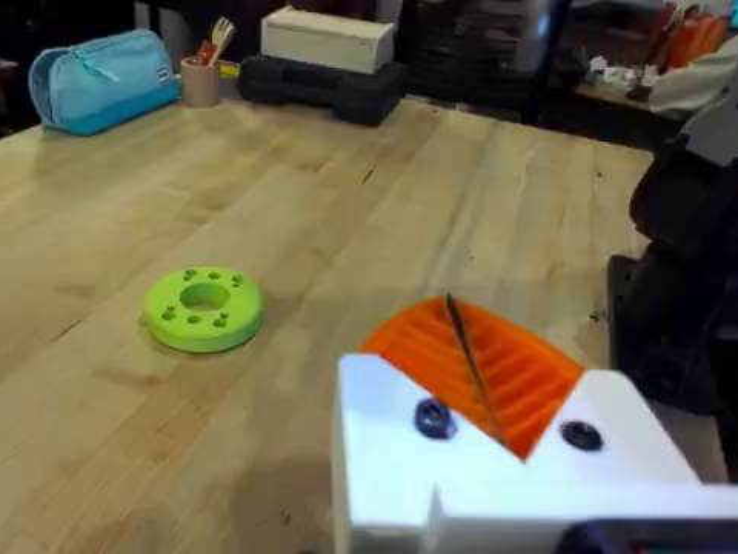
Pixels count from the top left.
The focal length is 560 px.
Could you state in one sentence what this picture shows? The picture shows a gripper with an orange finger above a wooden table that holds a green ring-shaped object, with several other items toward the back.
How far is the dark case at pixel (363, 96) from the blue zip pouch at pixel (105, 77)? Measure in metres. 0.362 m.
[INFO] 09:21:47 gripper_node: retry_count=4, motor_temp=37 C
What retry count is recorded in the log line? The recorded retry count is 4.
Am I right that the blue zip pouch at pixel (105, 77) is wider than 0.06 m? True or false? True.
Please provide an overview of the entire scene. The photo shows a light wooden tabletop viewed from above a white and orange gripper. A bright green ring-shaped object with holes lies on the table, and a blue zippered pouch, a small cup holding utensils, and a pale box on top of a dark case stand toward the back. Black equipment is visible on the right, and the background is dark and cluttered.
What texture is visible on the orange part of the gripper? The orange part has a series of raised parallel ridges.
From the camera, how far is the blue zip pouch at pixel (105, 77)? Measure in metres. 0.731 m.
